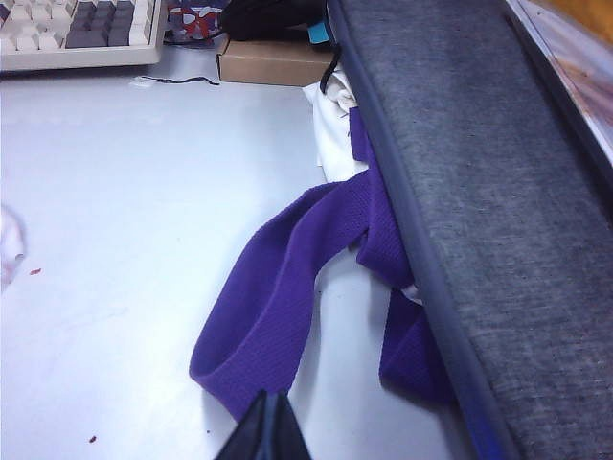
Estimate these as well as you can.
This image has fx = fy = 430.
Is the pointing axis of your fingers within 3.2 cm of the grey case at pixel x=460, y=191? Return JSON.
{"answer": false}
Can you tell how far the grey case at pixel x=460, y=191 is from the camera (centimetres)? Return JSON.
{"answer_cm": 20.8}
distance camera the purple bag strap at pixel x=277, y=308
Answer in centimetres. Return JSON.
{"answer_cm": 20.8}
